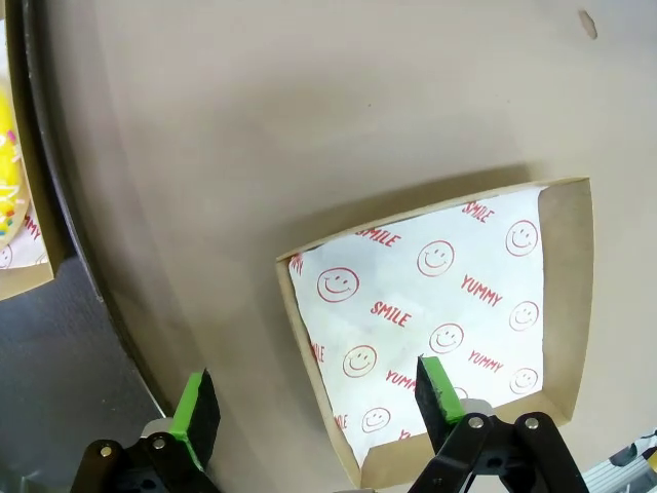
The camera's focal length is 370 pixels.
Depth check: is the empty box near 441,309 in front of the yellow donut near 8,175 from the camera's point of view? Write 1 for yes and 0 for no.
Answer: 0
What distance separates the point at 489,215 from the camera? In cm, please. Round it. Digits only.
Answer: 15
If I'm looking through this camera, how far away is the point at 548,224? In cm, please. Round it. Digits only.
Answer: 15
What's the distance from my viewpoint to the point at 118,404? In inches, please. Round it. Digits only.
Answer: 7
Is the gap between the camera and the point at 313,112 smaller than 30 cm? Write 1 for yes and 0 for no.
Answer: 1
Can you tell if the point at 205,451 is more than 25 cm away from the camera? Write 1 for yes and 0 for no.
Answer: 0
